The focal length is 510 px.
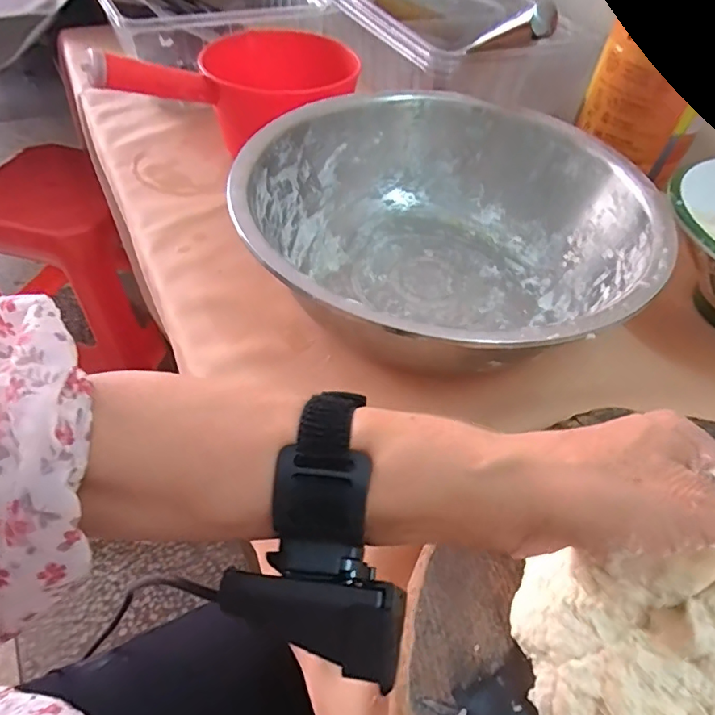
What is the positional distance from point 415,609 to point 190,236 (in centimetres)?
40.7

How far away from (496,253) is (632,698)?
1.328ft

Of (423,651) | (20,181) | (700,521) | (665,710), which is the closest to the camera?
(700,521)

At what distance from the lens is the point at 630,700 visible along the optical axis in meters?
0.21

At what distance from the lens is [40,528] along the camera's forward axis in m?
0.17

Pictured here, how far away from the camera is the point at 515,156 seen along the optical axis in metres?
0.53

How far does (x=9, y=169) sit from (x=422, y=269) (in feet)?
3.04

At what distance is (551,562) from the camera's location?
0.25 meters

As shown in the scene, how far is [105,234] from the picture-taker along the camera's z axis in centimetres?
94.2

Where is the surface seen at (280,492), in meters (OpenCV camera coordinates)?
(-0.029, 0.052, 0.194)

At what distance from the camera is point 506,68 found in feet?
2.02

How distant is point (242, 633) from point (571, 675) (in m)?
0.28

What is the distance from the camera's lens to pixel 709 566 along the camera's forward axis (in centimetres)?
20.3

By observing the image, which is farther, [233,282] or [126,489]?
[233,282]

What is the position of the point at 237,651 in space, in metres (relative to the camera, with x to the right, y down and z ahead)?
(-0.097, 0.239, 0.413)

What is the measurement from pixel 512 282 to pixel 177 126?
47.4 centimetres

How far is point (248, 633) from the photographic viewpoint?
0.42m

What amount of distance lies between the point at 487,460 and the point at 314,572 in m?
0.08

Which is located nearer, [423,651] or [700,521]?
[700,521]

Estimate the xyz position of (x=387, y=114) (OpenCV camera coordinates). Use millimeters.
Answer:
(31, -251, 525)

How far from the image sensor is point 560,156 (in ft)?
1.66

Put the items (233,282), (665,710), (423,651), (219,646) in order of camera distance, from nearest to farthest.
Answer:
(665,710)
(423,651)
(219,646)
(233,282)

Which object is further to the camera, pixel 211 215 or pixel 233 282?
pixel 211 215
